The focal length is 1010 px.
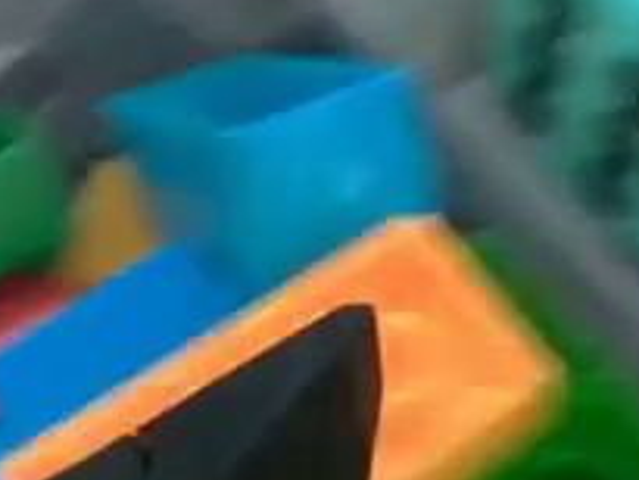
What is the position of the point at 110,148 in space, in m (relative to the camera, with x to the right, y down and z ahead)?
(-0.038, -0.018, 0.202)

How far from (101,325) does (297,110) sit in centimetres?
4.7

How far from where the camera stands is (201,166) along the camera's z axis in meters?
0.17

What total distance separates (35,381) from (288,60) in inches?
2.57

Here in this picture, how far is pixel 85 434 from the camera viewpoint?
14.1 centimetres

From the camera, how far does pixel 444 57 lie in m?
0.26

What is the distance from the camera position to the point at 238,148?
15.9cm

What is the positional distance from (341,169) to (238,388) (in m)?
0.08

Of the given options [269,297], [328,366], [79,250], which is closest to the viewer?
[328,366]

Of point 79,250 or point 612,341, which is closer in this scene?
point 612,341

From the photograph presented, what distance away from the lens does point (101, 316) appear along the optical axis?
0.17 m

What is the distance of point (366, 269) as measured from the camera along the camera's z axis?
14.7 cm

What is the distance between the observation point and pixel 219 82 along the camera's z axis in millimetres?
181

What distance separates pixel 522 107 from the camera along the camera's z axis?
0.25 meters

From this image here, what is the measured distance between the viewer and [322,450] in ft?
0.29

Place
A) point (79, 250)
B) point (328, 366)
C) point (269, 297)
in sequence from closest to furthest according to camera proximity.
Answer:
point (328, 366)
point (269, 297)
point (79, 250)

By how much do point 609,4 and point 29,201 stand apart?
0.11 meters

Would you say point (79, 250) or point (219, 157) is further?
point (79, 250)

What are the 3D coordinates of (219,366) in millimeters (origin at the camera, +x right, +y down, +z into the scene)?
(-12, 17, 142)

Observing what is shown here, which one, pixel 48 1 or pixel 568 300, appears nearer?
pixel 568 300

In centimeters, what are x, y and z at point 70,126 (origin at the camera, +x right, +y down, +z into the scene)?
(-4.5, -2.2, 20.2)

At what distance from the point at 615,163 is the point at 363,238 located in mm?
84
